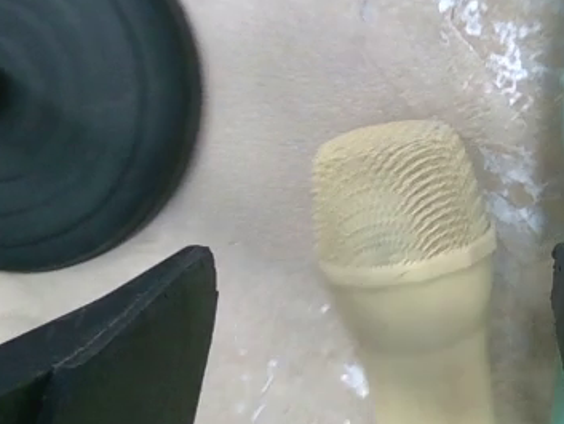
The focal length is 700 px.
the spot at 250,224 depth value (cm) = 22
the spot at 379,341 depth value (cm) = 18
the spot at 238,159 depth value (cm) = 21
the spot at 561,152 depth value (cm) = 20
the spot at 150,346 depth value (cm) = 11
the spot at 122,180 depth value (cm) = 21
